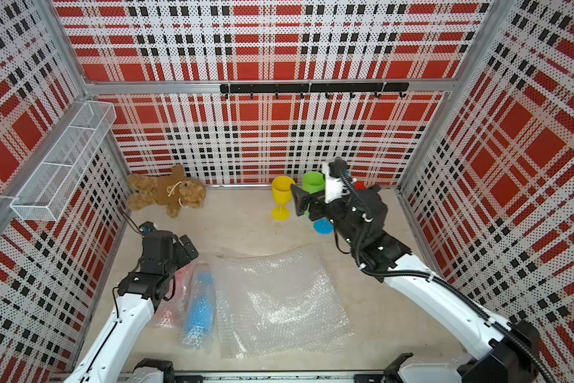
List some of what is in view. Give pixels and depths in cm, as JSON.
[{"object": "brown teddy bear", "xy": [174, 191], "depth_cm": 111.5}, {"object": "black hook rail", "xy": [327, 88], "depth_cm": 90.1}, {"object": "white wire mesh basket", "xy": [39, 196], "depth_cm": 69.7}]
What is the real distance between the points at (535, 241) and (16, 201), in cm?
120.7
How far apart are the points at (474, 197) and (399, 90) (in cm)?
40.3
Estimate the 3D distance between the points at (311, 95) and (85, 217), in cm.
86.4
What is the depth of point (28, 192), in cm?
67.5
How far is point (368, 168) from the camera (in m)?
1.223
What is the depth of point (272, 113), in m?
1.023
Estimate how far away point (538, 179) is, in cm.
67.4
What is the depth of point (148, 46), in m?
0.833
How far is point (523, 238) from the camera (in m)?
0.712
